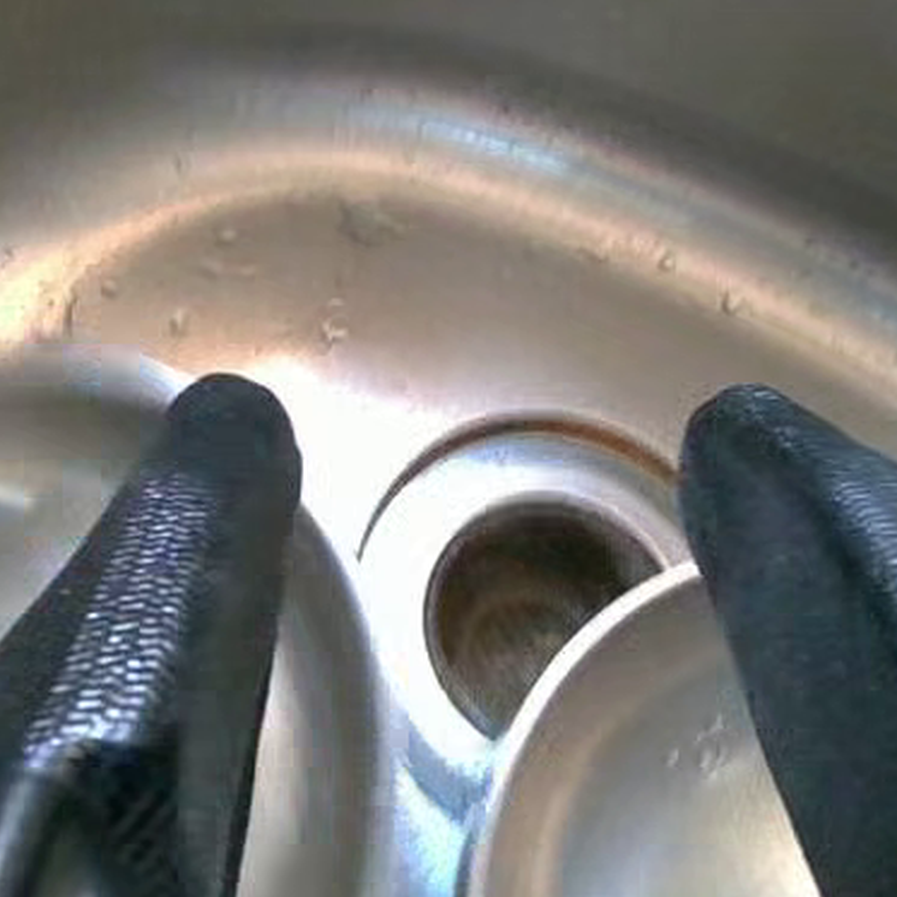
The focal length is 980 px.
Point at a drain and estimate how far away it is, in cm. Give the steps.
Pixel: (530, 571)
Edges: (438, 676), (592, 515)
Size in the image = sqrt((592 - 438)^2 + (676 - 515)^2) = 223 px
Actual size: about 6.4 cm
Depth = focal length * actual size / size in the image = 980 * 6.4 / 223 = 28.1 cm
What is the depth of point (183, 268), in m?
0.286
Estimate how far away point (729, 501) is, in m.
0.089
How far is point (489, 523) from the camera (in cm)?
27.7
